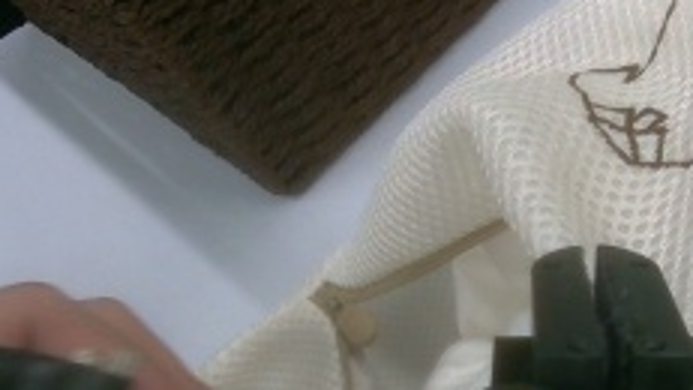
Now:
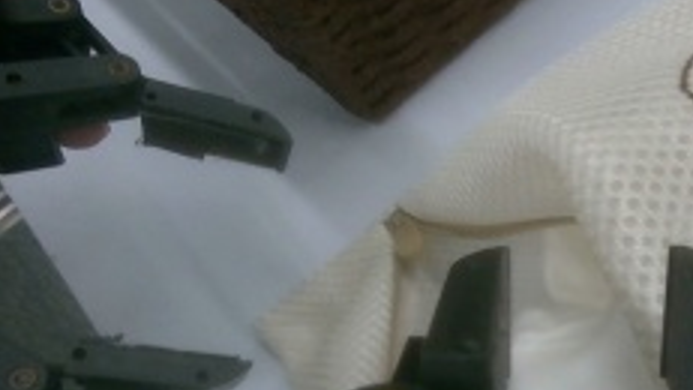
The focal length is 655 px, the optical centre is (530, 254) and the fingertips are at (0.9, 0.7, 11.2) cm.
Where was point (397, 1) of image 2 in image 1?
[298, 83]
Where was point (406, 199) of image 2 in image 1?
[332, 269]
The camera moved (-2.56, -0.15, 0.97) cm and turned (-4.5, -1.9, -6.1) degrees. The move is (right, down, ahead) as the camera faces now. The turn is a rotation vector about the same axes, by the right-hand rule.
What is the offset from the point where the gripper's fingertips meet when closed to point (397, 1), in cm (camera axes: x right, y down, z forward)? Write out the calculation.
In image 1: (298, 83)
Lens distortion: small
Corrected for the turn = (298, 83) rotated by (4.5, 1.9, 6.1) degrees = (339, 6)
Disparity in x = 339 - 397 = -58 px
Pixels from centre = 339 - 530 = -191 px
Depth = (focal length * move right - pixels from centre * move ahead) / disparity = (655 * (-2.56) - (-191) * 0.97) / (-58) = (-1676.8 - (-185.27)) / (-58) = -1491.53 / (-58) = 25.7 cm
Right of the camera = (x - centre x) * depth / focal length = (397 - 530) * 25.7 / 655 = -5.2 cm
Down from the camera = (y - centre y) * depth / focal length = (1 - 254) * 25.7 / 655 = -9.9 cm
From the fingertips = (right, down, depth) - fingertips = (-5.2, -9.9, 25.7) - (0.9, 0.7, 11.2) = (-6.1, -10.6, 14.5) cm
Between the fingers? no
